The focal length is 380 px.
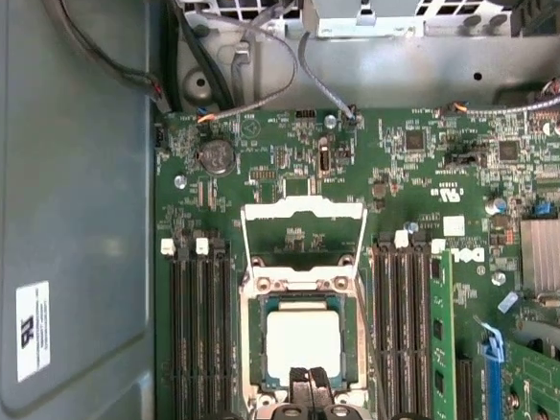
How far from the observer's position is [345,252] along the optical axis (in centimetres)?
23.2

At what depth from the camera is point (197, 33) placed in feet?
0.86

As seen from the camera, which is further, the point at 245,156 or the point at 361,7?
the point at 245,156

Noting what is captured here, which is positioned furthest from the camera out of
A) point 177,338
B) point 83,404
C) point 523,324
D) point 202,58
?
point 202,58

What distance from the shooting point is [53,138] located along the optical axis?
143 millimetres

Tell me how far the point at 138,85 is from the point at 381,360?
204 mm

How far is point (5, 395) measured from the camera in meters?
0.11

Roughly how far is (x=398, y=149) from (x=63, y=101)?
0.18 m

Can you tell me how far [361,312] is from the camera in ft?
0.75

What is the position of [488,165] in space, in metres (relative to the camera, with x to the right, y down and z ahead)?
(0.130, -0.028, 0.233)

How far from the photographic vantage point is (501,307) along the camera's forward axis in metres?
0.23

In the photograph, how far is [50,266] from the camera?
138mm

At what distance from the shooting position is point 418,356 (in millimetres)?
222

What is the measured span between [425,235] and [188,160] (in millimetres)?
150

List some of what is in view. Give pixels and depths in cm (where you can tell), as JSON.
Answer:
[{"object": "board", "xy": [419, 179], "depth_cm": 23.4}, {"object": "flat square silver-grey cpu", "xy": [304, 341], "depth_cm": 22.0}, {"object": "thin silver window-frame cpu cover", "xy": [304, 211]}, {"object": "socket", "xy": [254, 343], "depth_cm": 22.9}]

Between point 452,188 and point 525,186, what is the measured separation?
4.5cm

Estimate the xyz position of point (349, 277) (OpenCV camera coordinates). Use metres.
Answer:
(0.042, 0.041, 0.225)

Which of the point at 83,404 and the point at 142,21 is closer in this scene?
the point at 83,404
